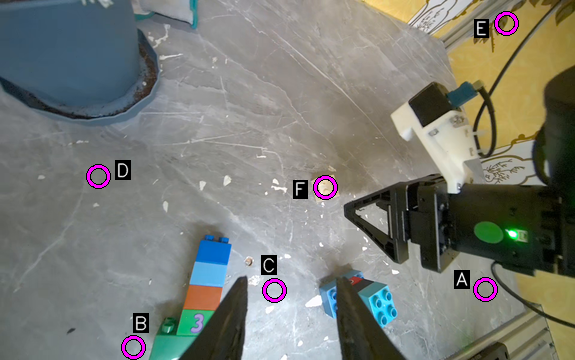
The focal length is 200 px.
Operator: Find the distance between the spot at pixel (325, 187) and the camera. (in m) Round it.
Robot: 0.29 meters
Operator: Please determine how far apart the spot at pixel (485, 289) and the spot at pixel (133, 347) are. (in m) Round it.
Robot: 0.60 meters
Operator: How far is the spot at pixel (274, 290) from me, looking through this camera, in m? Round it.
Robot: 0.25 meters
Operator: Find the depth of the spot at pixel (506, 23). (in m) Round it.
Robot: 0.56 meters
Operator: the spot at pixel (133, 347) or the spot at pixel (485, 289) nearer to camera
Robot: the spot at pixel (133, 347)
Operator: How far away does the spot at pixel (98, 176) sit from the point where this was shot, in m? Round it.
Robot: 0.20 meters
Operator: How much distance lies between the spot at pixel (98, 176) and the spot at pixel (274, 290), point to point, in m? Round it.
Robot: 0.22 meters
